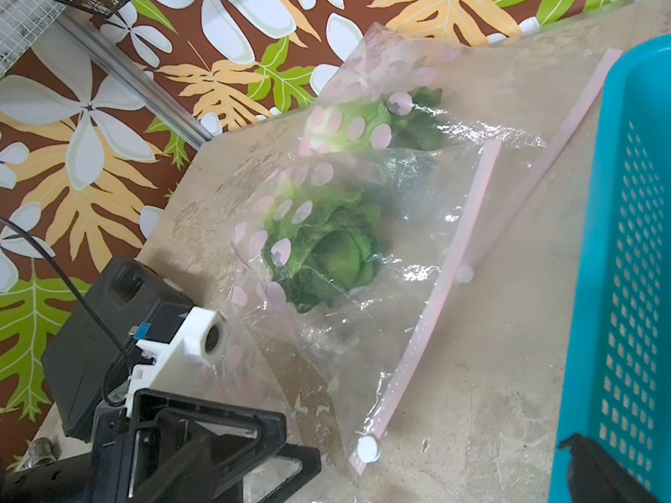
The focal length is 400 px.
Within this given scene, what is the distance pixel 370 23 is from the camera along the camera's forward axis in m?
0.580

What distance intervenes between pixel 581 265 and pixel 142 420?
0.790 feet

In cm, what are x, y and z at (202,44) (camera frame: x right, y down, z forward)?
(-23.3, -34.8, 73.9)

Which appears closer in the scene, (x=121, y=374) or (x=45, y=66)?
(x=121, y=374)

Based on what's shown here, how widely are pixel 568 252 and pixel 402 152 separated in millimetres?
172

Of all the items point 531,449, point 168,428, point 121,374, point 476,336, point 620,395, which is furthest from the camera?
point 121,374

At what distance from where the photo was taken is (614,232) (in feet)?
0.663

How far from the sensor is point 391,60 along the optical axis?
44.3 centimetres

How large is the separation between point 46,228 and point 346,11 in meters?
0.624

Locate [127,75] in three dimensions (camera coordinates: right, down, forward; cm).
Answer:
(-40.8, -33.1, 85.0)

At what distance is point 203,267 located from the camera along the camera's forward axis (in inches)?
25.80

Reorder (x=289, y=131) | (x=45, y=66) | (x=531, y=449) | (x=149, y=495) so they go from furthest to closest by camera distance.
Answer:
(x=45, y=66)
(x=289, y=131)
(x=531, y=449)
(x=149, y=495)

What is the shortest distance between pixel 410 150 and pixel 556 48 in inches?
8.91

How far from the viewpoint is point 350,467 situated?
0.346 meters

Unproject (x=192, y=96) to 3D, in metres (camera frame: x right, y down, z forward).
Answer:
(-0.295, -0.307, 0.881)

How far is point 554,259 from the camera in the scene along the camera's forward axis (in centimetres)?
31.5

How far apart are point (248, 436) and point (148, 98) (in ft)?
2.742

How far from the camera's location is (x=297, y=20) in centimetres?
62.2

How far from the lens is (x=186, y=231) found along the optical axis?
75.8cm

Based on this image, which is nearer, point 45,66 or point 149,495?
point 149,495

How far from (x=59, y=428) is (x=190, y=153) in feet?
1.827

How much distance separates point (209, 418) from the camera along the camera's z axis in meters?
0.225

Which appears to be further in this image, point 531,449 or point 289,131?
point 289,131
